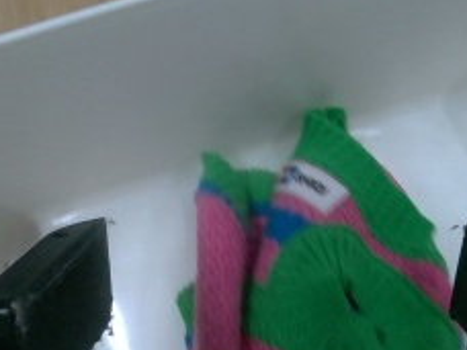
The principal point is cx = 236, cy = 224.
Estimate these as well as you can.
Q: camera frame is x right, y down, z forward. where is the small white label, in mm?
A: 26, -17, 170
